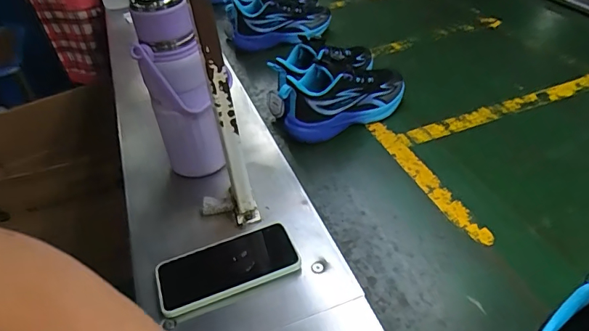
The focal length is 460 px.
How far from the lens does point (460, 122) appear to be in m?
0.754

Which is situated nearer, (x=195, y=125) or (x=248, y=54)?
(x=195, y=125)

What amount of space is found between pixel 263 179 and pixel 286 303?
0.682 feet

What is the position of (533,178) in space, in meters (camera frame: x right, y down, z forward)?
(0.333, 0.019, 0.638)

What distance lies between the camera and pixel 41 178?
1.110 m

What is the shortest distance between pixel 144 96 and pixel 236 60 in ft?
0.870

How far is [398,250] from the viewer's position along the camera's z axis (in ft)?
1.840

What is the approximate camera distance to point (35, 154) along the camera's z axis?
4.414 feet

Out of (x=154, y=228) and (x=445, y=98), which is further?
(x=445, y=98)

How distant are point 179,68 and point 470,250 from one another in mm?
424

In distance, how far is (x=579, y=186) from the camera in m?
0.606

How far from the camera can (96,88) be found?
1252mm

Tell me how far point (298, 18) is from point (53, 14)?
749mm

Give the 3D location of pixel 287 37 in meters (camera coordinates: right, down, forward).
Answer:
(-0.016, -0.288, 1.028)

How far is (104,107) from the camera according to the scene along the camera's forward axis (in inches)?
50.18

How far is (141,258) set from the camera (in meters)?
0.577

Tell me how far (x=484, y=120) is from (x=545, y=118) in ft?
0.296

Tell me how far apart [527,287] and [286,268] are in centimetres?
26.9

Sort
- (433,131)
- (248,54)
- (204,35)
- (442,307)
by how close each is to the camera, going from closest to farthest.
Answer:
(204,35) < (442,307) < (433,131) < (248,54)

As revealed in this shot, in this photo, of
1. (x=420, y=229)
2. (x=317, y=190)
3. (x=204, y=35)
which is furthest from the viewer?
(x=317, y=190)

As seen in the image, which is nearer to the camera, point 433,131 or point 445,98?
point 433,131

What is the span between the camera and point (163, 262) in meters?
0.549

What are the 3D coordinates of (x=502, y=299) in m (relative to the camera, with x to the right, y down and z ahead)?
(0.228, 0.147, 0.502)
